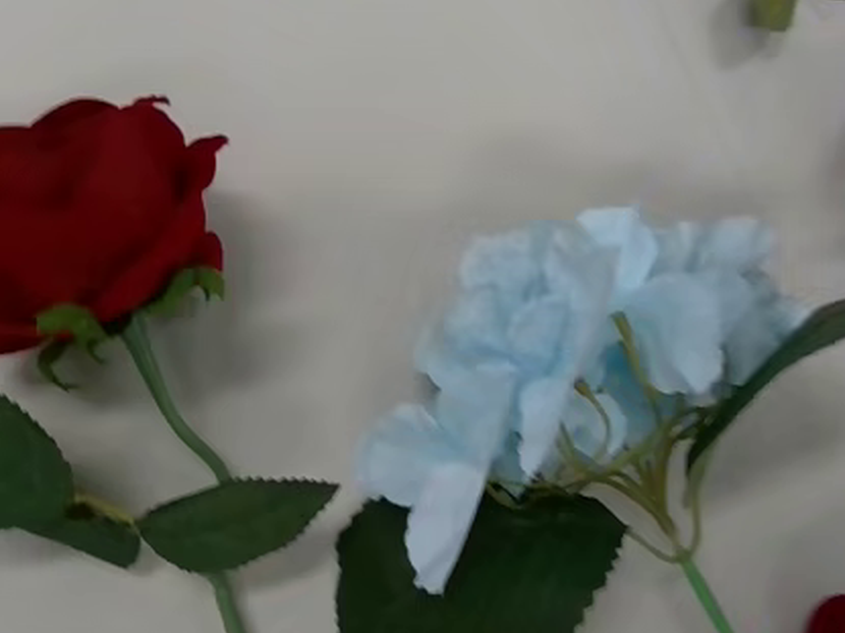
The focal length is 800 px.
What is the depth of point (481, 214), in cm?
31.3
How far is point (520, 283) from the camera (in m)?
0.24
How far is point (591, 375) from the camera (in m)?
0.25
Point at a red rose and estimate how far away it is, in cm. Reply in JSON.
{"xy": [106, 212], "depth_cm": 21.2}
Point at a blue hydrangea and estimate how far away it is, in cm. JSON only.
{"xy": [534, 353], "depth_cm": 22.3}
